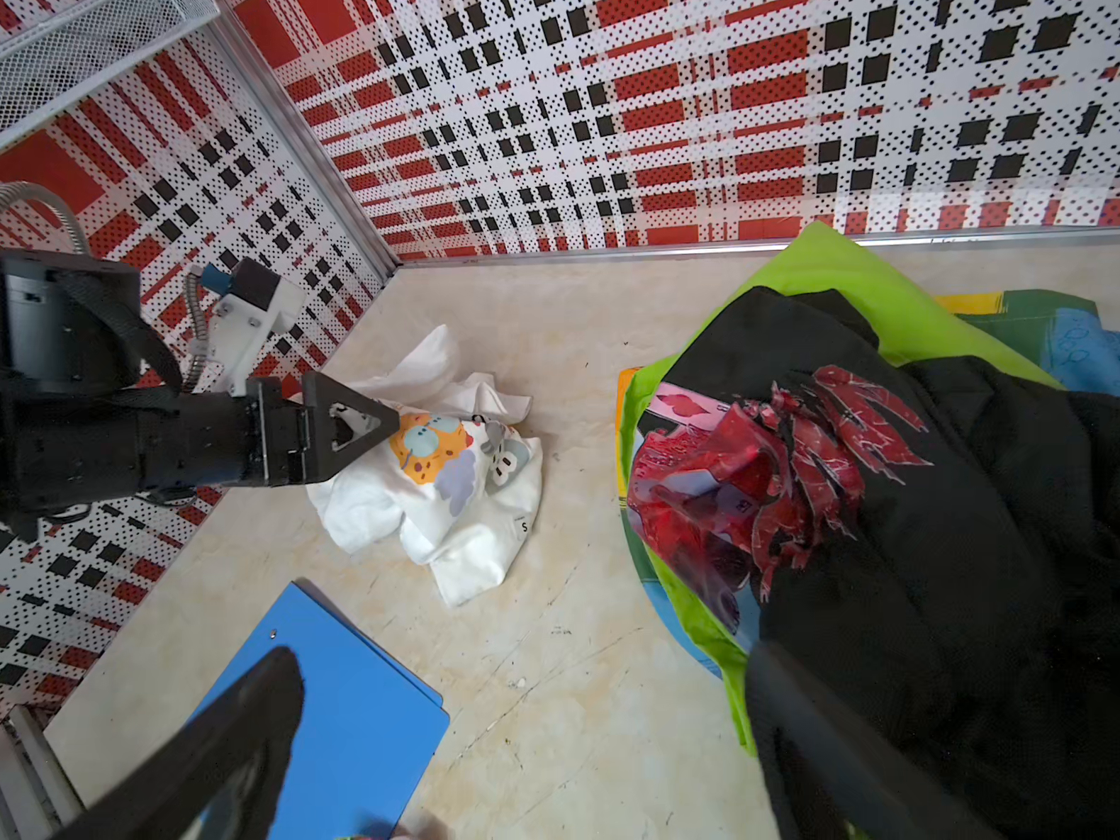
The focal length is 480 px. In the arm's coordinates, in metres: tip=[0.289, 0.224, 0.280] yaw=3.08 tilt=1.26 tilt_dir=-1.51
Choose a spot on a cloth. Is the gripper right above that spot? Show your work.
Cloth: pixel (446, 487)
Where the gripper would land: (691, 820)
Error right in the image ≈ -0.135 m
Error up in the image ≈ 0.193 m
Image right, in the arm's axes = (cos(yaw), sin(yaw)) = (cos(3.08), sin(3.08)) = (-0.998, 0.062)
Image up, in the arm's axes = (-sin(yaw), cos(yaw)) = (-0.062, -0.998)
Move = error right * image right + error up * image up = -0.135 * (-0.998, 0.062) + 0.193 * (-0.062, -0.998) = (0.123, -0.201) m
Target = tip + move = (0.289, 0.224) + (0.123, -0.201) = (0.412, 0.023) m
Length of the move = sqrt(0.123^2 + (-0.201)^2) = 0.236 m
Lined up (within 0.02 m)? 0.236 >= 0.02, so no
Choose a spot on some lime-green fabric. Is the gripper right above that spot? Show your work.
Lime-green fabric: pixel (820, 262)
Where the gripper would land: (691, 820)
Error right in the image ≈ 0.165 m
Error up in the image ≈ 0.263 m
Image right, in the arm's axes = (cos(yaw), sin(yaw)) = (cos(3.08), sin(3.08)) = (-0.998, 0.062)
Image up, in the arm's axes = (-sin(yaw), cos(yaw)) = (-0.062, -0.998)
Move = error right * image right + error up * image up = 0.165 * (-0.998, 0.062) + 0.263 * (-0.062, -0.998) = (-0.181, -0.252) m
Target = tip + move = (0.289, 0.224) + (-0.181, -0.252) = (0.108, -0.028) m
Length of the move = sqrt((-0.181)^2 + (-0.252)^2) = 0.310 m
Lined up (within 0.02 m)? 0.310 >= 0.02, so no
